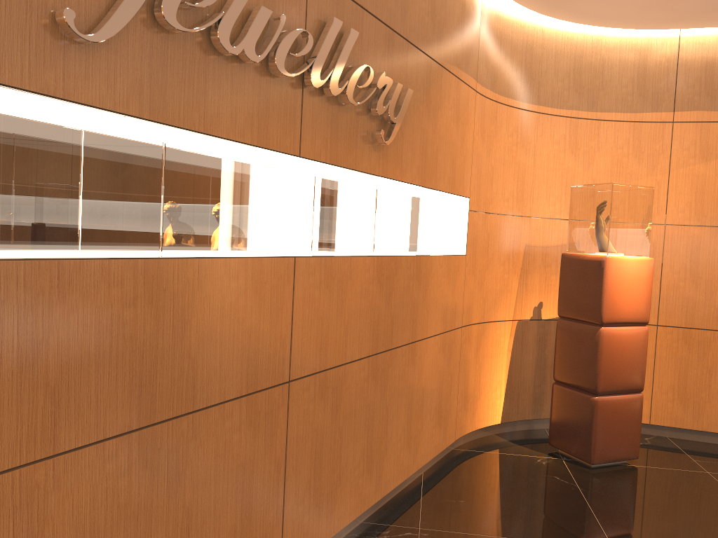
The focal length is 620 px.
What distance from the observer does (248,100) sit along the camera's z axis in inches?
86.7

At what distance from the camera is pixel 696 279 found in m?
5.04

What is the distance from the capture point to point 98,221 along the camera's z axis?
66.7 inches

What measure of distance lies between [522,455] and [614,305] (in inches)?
50.5

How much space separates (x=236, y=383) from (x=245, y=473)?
1.19 feet

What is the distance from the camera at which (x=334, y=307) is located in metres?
2.83

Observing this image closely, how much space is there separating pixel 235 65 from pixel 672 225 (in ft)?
13.8

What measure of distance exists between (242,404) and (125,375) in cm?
58

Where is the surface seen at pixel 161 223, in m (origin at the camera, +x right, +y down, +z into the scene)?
(-0.60, -0.14, 1.89)

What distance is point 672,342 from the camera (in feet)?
16.7

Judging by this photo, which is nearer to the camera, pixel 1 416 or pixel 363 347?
pixel 1 416

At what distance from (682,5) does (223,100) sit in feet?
12.7

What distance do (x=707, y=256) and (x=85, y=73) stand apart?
4899 millimetres

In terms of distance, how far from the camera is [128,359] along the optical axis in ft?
5.94

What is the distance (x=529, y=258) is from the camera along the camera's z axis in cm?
501

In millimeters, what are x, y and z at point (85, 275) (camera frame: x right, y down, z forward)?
(-731, 18, 1664)

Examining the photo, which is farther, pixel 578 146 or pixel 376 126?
pixel 578 146

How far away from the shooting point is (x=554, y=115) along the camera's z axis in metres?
5.02

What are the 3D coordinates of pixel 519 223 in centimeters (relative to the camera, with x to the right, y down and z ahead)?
(128, -36, 493)

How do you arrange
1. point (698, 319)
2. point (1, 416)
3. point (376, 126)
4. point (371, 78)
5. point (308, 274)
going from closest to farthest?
point (1, 416) → point (308, 274) → point (371, 78) → point (376, 126) → point (698, 319)

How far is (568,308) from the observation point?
455cm

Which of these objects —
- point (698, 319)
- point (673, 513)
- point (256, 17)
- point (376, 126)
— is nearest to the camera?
point (256, 17)

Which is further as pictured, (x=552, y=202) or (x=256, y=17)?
(x=552, y=202)
